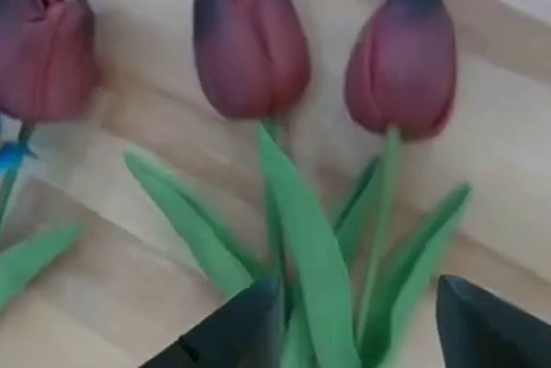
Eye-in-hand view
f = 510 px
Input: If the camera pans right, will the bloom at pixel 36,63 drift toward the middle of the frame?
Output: no
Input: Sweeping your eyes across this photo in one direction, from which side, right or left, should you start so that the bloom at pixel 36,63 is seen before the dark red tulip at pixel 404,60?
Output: left
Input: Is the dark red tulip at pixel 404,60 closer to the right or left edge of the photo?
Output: right
